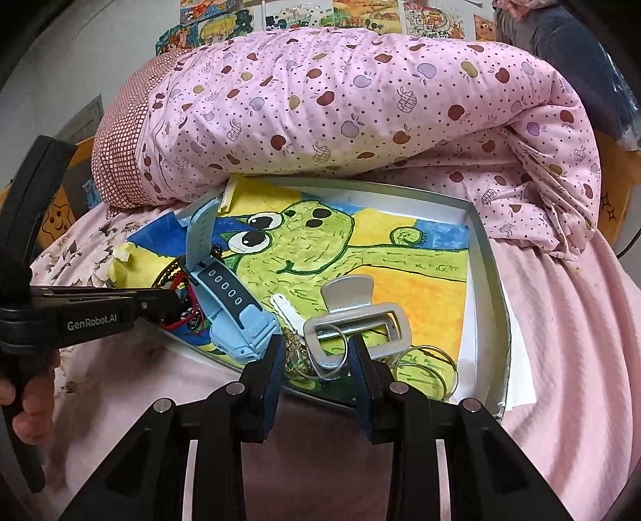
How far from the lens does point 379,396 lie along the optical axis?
0.244ft

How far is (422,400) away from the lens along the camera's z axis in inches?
2.69

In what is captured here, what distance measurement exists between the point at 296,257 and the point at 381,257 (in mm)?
82

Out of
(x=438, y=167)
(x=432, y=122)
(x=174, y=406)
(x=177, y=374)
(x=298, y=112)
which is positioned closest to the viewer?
(x=174, y=406)

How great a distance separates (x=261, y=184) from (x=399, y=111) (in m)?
0.215

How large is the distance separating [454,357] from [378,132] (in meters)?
0.215

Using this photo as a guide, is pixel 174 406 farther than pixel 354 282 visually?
No

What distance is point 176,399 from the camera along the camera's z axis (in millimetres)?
137

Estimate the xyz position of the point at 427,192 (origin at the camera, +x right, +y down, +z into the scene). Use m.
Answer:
(0.132, -0.102, 0.257)

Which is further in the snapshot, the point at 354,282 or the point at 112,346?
the point at 112,346

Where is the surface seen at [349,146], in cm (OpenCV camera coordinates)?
(3.5, -14.0, 23.0)

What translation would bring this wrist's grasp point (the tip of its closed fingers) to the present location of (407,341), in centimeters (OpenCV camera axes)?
(5.0, -0.2, 0.1)

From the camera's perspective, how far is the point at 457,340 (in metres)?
0.155

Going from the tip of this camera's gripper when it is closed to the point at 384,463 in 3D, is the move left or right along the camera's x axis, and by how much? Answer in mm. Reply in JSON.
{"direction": "right", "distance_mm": 36}

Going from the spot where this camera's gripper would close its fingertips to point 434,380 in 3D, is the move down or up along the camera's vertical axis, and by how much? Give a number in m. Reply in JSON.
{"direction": "down", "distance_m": 0.029}

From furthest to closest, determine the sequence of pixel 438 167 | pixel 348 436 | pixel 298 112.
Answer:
pixel 438 167 → pixel 298 112 → pixel 348 436

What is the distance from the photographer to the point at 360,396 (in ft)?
0.275

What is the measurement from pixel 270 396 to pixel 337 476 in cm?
7.2

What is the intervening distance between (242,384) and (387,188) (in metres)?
0.272

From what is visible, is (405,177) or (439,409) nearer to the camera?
(439,409)

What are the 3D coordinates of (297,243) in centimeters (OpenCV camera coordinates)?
(-2.0, -3.7, 25.8)

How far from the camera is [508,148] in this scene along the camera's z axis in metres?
0.217

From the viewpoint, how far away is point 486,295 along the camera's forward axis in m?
0.163

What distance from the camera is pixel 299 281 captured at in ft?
0.710

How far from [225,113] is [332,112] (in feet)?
0.431

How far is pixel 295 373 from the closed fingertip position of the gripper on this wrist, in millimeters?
34

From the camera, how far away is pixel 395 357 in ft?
0.424
